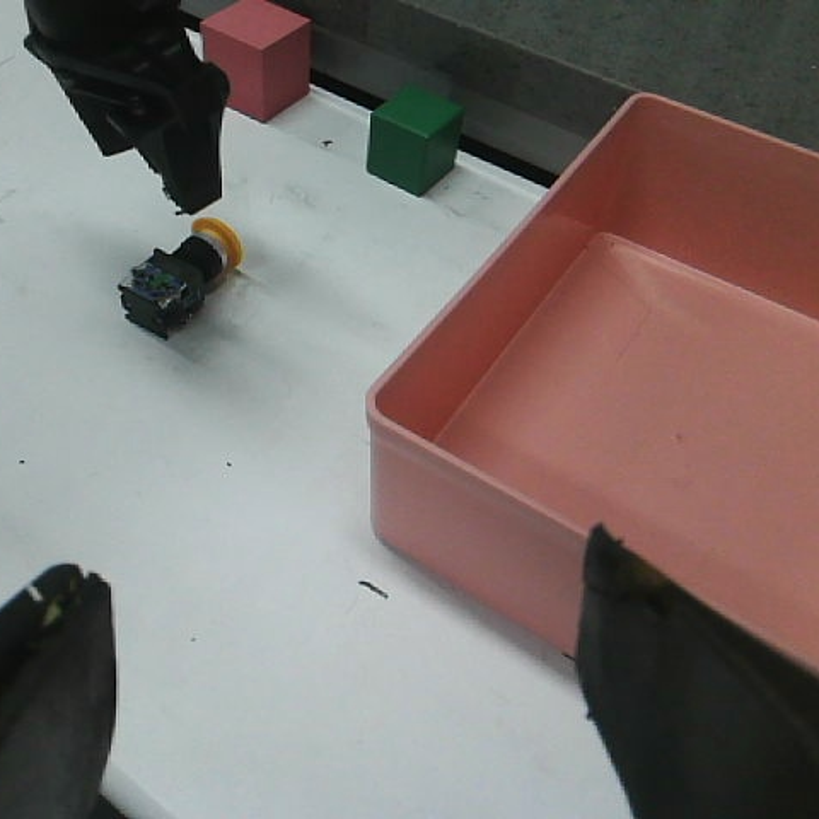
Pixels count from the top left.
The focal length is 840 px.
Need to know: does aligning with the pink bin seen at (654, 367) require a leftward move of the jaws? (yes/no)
No
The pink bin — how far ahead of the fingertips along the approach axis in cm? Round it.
38 centimetres
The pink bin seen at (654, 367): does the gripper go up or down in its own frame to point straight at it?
Down
